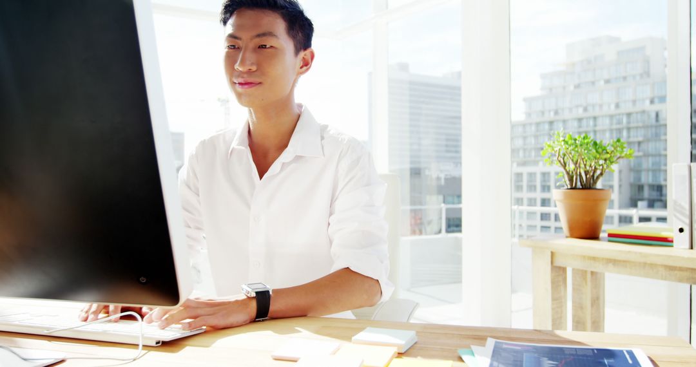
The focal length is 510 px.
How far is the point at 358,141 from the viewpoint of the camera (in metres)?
1.51

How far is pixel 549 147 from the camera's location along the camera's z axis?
6.79ft

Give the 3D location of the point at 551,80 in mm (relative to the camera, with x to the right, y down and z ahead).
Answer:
(1029, -522, 2578)

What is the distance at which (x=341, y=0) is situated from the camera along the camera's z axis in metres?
3.81

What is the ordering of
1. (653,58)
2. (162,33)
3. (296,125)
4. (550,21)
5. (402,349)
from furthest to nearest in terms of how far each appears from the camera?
(162,33) > (550,21) > (653,58) > (296,125) > (402,349)

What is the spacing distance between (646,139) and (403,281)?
185cm

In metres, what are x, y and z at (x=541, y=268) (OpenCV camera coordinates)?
(0.78, 0.34, 2.05)

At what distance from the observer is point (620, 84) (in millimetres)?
2279

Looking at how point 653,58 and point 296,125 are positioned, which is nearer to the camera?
point 296,125

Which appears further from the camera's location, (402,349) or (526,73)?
(526,73)

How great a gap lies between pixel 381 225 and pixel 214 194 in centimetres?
56

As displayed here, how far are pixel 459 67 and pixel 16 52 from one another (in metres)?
2.71

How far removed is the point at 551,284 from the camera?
2.03 m

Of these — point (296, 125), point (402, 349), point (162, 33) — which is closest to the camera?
point (402, 349)

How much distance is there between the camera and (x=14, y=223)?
64 centimetres

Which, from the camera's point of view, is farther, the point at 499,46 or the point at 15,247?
the point at 499,46

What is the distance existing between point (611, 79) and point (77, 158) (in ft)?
7.65

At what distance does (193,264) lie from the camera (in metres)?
2.58

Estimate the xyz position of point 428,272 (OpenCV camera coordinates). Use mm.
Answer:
(535, 591, 3410)

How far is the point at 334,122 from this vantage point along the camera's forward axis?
3.79 metres

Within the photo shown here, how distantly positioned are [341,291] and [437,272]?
7.63 ft

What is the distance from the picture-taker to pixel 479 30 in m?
2.70

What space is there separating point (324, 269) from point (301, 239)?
0.11 metres
